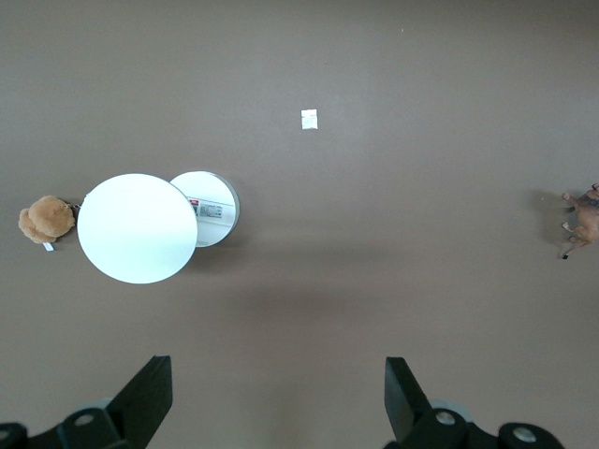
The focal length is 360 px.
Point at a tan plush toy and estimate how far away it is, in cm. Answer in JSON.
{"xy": [49, 219], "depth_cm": 55.4}
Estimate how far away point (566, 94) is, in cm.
57.0
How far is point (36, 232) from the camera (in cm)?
56.0
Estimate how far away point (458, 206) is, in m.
0.60
